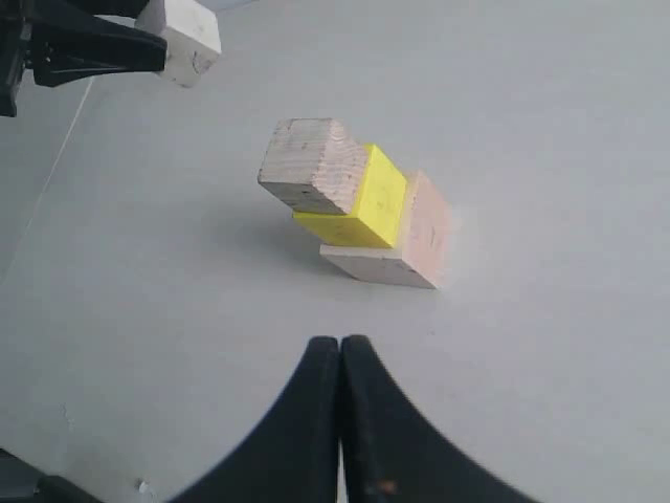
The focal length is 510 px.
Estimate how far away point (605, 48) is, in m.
0.465
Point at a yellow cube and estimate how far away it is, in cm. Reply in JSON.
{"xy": [371, 225], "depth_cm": 37.1}
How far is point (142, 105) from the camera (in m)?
0.838
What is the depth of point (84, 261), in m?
0.754
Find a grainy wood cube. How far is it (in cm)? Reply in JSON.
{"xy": [312, 168], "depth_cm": 32.7}
